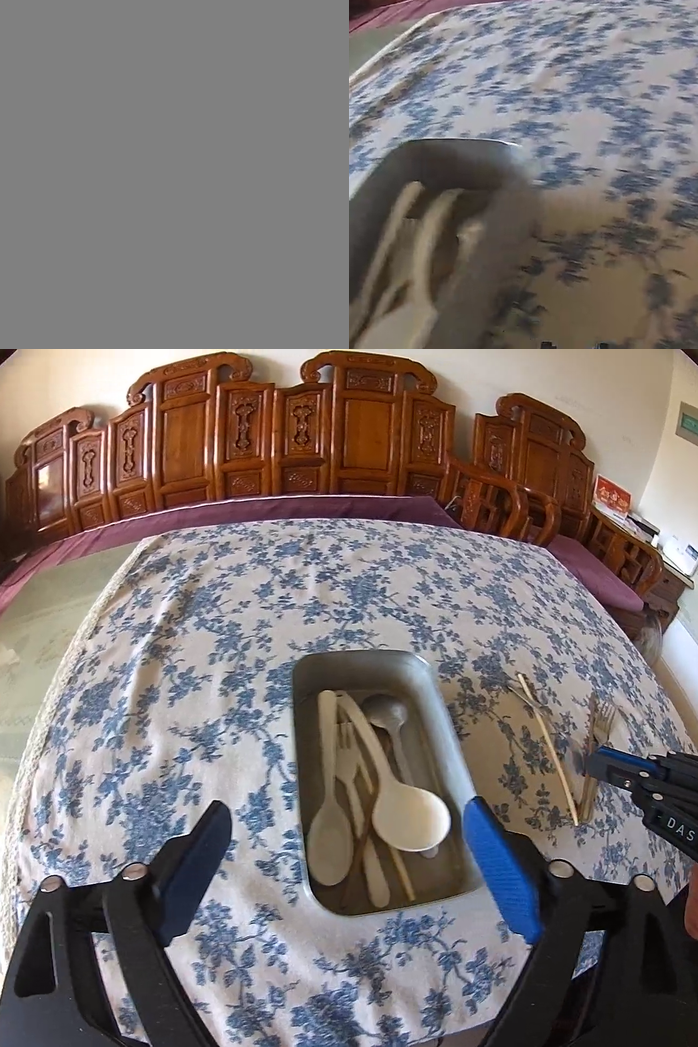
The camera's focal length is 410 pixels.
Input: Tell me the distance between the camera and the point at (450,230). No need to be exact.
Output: 30 centimeters
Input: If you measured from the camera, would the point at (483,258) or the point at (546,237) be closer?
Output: the point at (483,258)
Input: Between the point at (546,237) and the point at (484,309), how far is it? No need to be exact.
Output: 7 centimeters
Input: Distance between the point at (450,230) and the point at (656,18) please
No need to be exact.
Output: 41 centimeters
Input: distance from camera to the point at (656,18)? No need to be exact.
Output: 52 centimeters
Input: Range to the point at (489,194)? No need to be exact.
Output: 32 centimeters
